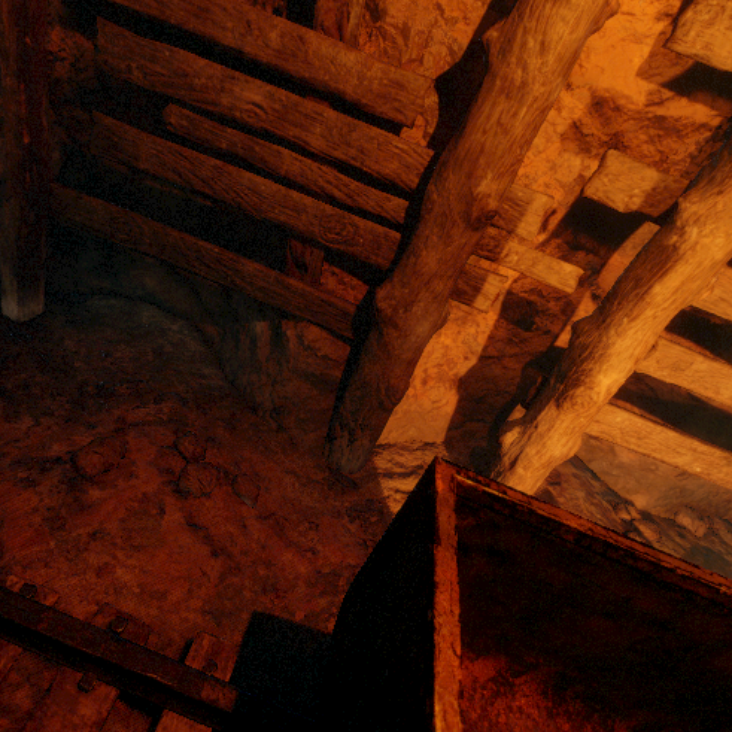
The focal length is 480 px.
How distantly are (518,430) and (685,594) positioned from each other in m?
1.81

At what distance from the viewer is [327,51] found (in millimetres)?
2325

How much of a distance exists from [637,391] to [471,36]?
296cm

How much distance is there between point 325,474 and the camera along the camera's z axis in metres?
3.35

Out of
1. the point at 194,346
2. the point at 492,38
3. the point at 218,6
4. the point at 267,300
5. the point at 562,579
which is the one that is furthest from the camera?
the point at 194,346

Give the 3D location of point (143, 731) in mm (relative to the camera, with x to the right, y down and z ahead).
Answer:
(-874, 1415, 1885)

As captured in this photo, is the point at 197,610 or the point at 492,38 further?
the point at 197,610

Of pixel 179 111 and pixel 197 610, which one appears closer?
pixel 197 610

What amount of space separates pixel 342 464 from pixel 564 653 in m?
1.97

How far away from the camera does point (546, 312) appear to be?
11.6 feet

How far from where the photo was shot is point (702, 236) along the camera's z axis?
230 centimetres

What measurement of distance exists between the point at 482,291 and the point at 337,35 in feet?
5.27

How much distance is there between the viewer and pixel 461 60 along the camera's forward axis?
2.52 meters

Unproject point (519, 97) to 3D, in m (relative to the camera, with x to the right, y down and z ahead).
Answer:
(0.68, -1.20, 2.12)

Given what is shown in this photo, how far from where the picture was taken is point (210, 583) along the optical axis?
2392mm

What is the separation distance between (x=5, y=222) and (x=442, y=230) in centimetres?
278

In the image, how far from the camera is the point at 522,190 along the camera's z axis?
2.58 meters

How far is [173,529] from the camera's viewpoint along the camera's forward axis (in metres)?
2.45

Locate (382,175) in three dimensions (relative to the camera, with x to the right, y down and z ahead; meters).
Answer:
(0.08, -1.08, 2.63)

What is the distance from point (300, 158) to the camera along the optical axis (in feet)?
8.66

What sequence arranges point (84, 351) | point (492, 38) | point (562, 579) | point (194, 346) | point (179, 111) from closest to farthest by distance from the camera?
1. point (562, 579)
2. point (492, 38)
3. point (179, 111)
4. point (84, 351)
5. point (194, 346)

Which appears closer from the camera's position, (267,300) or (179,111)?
(179,111)

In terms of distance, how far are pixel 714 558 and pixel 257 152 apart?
4728 mm
